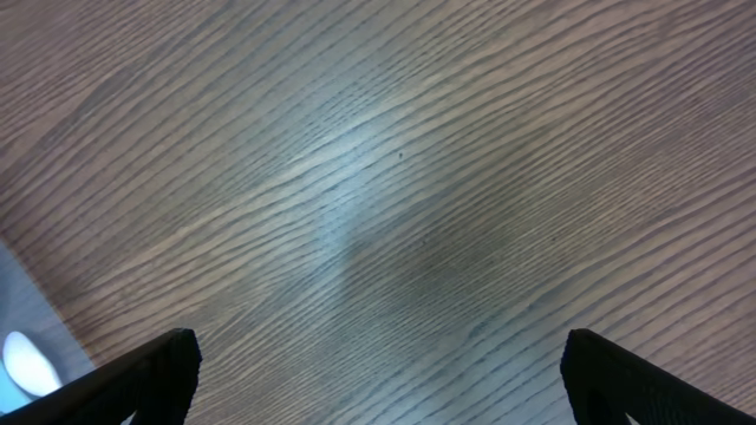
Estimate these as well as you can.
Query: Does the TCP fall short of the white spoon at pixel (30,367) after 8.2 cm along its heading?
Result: yes
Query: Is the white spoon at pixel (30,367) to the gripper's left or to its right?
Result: To reach the white spoon at pixel (30,367), the hand has to go left.
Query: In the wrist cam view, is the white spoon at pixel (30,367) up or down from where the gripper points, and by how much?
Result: For the arm to point straight at the white spoon at pixel (30,367), its up/down shift in the gripper's own frame is 15.2 cm down.
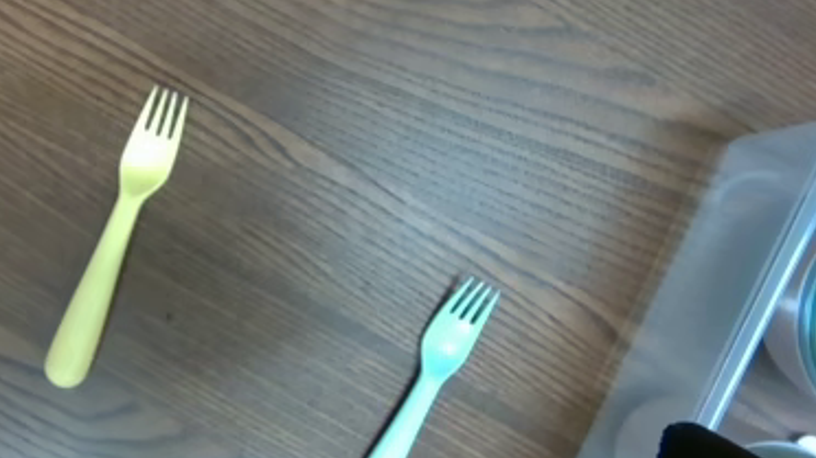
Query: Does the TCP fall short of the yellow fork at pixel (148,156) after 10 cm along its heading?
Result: yes
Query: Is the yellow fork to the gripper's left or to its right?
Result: To reach the yellow fork, the hand has to go left.
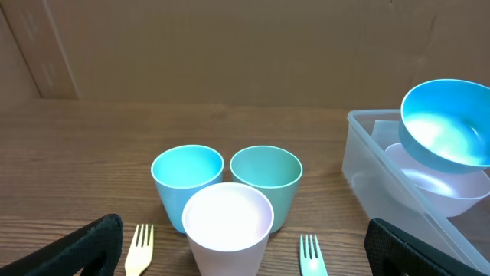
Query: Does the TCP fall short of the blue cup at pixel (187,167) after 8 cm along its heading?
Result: yes
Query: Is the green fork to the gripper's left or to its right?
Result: To reach the green fork, the hand has to go right.
